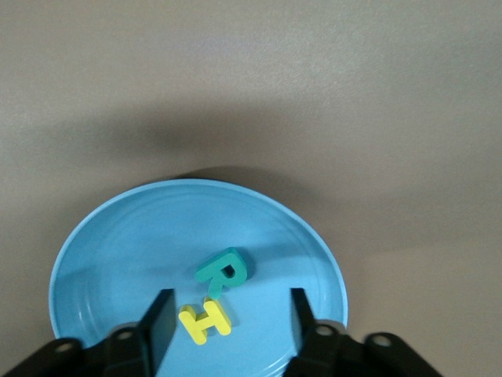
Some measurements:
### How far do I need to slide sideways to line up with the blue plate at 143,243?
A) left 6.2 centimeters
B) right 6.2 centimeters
A

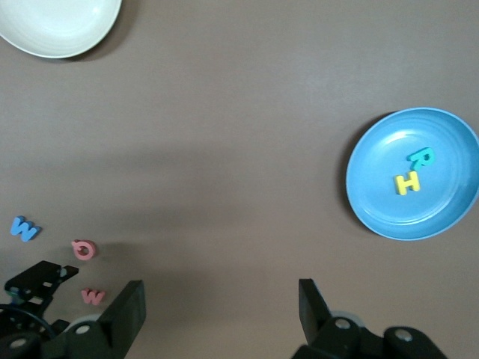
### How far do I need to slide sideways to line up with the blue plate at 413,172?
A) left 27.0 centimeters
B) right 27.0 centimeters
B

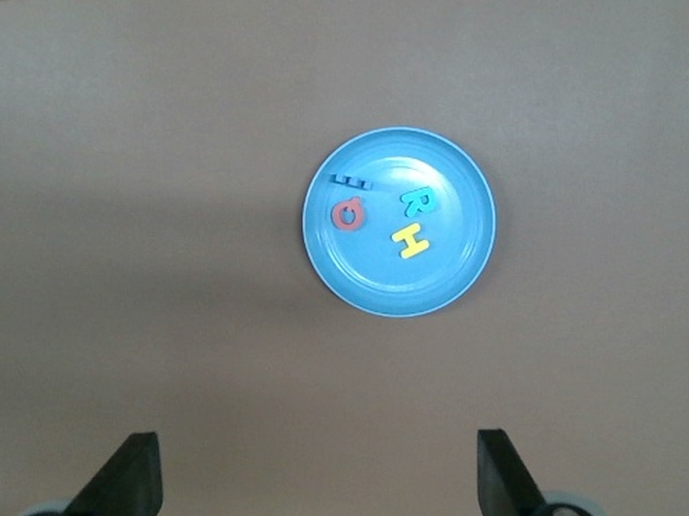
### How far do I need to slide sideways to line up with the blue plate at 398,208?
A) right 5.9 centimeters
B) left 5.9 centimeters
A

